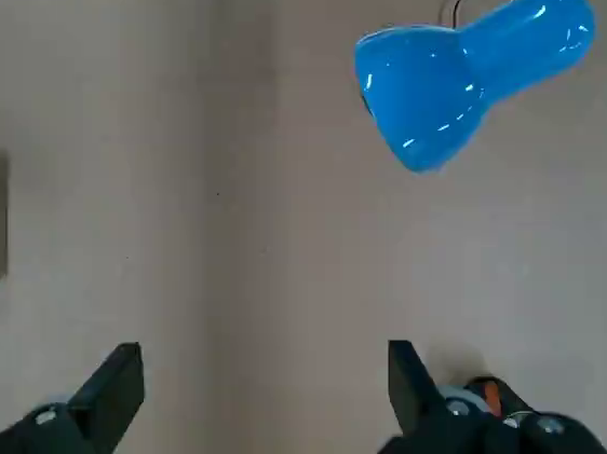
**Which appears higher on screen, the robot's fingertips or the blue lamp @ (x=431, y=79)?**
the blue lamp @ (x=431, y=79)

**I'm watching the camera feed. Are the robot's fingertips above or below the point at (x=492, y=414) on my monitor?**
above

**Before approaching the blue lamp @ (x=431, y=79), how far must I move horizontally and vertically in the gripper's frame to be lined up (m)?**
right 0.094; up 0.115

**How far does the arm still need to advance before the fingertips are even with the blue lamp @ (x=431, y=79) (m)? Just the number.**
0.116

